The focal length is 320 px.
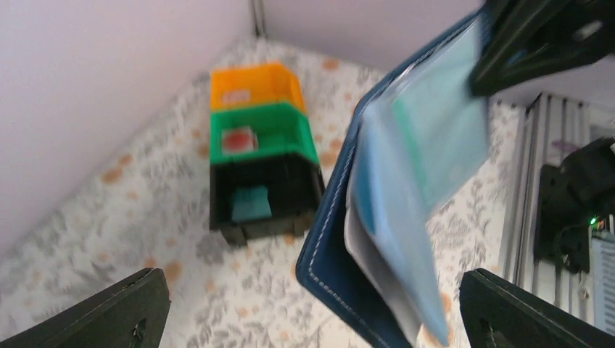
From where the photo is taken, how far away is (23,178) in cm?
48.3

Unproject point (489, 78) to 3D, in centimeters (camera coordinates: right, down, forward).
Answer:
(9.3, -4.8, 16.0)

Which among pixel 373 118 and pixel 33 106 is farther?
pixel 33 106

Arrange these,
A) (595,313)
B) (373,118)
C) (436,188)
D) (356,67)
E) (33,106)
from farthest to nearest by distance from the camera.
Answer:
(356,67) → (33,106) → (595,313) → (436,188) → (373,118)

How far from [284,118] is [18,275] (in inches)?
19.49

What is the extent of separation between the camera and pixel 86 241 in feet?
1.674

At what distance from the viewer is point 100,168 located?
0.597m

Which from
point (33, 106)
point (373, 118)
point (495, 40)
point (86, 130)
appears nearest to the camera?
point (373, 118)

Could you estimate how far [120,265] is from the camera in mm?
486

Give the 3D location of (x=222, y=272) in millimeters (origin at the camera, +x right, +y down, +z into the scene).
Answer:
(-132, 151, 477)

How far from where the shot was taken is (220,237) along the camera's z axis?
51.1 centimetres

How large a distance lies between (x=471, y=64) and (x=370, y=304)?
125mm

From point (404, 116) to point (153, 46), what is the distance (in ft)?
2.047

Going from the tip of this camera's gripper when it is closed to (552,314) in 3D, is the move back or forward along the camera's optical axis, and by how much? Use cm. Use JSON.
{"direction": "back", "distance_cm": 3.2}

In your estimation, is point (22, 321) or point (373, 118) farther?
point (22, 321)

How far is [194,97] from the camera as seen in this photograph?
2.327ft

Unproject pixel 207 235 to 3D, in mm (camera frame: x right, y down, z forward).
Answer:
(-166, 103, 513)

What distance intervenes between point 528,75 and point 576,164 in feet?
1.219

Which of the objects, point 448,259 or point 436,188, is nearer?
point 436,188

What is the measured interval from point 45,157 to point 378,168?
0.598 metres

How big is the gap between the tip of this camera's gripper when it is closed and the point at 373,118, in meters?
0.065

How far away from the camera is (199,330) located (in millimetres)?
431

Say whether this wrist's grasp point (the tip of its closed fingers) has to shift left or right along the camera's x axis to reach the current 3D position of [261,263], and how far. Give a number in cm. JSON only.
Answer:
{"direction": "left", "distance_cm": 7.5}

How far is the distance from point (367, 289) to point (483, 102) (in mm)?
125

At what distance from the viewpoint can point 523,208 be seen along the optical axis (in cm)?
52.8

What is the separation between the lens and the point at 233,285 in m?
0.465

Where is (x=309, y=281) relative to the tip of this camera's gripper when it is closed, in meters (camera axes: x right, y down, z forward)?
(-0.002, 0.000, 0.005)
